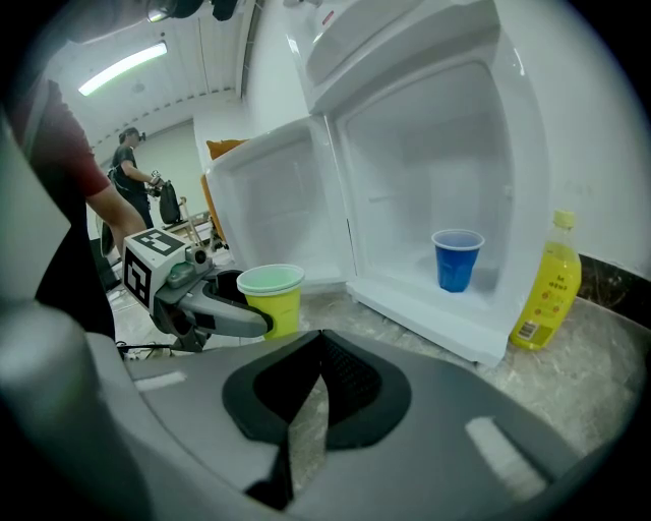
What's the camera-distance offset of the surface at [422, 188] beyond the blue cup at [458, 262], in cm? Number only.
12.9

So which is further, the surface at [335, 190] or the surface at [297, 188]?
surface at [297, 188]

Find the distance between the fridge at [428, 154] and the camera. (Unit: cm) Number only.
25.1

Figure out whether the surface at [192, 166] or the surface at [366, 248] is nearer the camera.
surface at [366, 248]

Calculate the distance from the surface at [297, 188] to the blue cup at [458, 262]. (Unit: cm) Number only.
32.4

